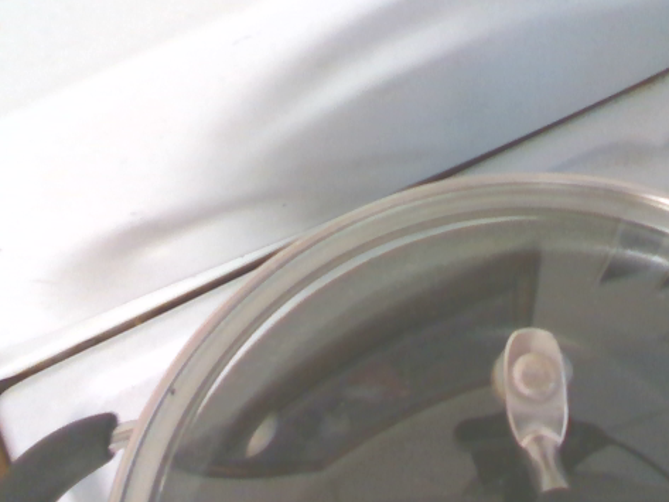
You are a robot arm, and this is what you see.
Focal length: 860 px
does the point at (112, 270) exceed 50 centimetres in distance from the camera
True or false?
False
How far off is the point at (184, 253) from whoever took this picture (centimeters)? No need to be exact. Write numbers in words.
Twenty-eight centimetres
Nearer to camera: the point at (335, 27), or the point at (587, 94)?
The point at (335, 27)
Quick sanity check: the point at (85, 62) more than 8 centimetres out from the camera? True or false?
True
